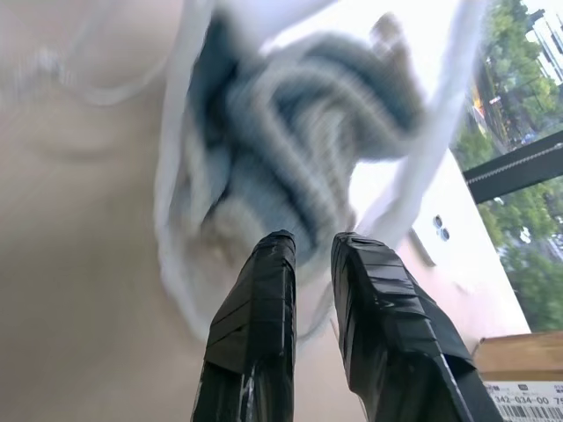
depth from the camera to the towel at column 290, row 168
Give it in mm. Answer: 125 mm
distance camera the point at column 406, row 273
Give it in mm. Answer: 71 mm
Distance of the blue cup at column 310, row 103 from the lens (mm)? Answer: I don't see a blue cup.
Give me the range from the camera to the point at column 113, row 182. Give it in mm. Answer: 135 mm
